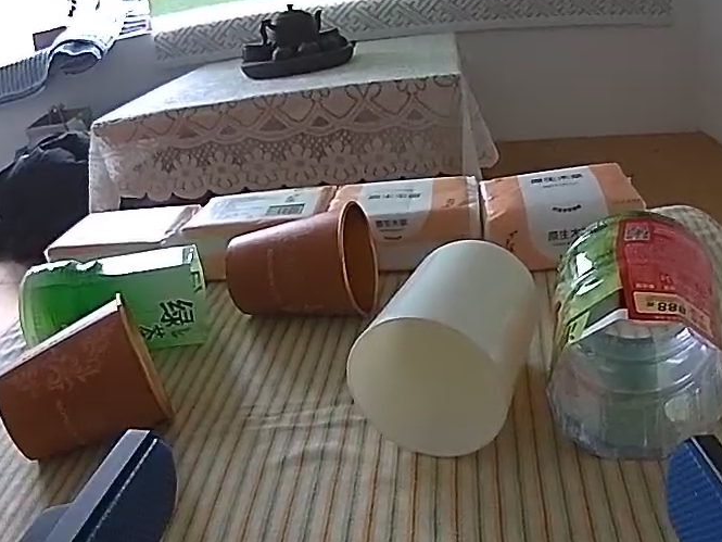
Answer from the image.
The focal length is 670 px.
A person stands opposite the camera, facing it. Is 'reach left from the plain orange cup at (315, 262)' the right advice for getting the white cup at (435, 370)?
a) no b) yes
b

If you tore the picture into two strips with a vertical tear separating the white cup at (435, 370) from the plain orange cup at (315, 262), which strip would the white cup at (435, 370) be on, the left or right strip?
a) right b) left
a

